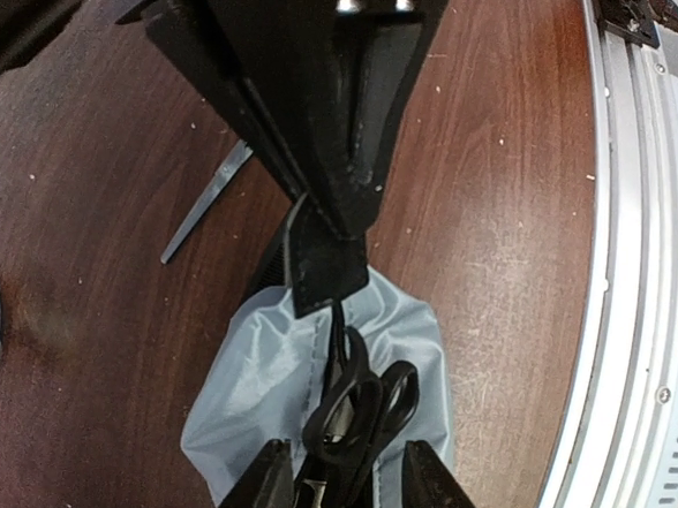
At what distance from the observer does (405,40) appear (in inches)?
3.51

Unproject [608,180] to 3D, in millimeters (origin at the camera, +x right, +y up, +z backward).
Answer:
(185, 51, -220)

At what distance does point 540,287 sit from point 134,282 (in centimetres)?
24.6

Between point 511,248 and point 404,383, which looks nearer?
point 404,383

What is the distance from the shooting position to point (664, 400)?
18.0 cm

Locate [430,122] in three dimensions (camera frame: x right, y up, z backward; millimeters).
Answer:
(58, 84, -234)

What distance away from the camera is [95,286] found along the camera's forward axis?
22.0 cm

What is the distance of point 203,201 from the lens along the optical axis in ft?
0.75

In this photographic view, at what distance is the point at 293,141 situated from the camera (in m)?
0.08

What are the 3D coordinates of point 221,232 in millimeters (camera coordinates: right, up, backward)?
(-70, 13, -224)

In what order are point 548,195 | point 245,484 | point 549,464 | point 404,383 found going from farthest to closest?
1. point 548,195
2. point 549,464
3. point 404,383
4. point 245,484

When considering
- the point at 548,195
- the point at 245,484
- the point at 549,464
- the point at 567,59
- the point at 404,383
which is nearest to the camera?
the point at 245,484

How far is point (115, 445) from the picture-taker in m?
0.20

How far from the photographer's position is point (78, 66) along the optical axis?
0.883 feet

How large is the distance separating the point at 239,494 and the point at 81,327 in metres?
0.21

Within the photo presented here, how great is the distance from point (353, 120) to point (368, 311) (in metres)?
0.06

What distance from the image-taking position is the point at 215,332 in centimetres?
21.0

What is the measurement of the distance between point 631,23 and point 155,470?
51.7cm

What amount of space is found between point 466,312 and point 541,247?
63mm

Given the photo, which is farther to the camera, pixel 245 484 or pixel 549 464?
pixel 549 464

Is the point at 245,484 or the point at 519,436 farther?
the point at 519,436

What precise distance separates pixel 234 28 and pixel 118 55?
29.7 centimetres

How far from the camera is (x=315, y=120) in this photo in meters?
0.08
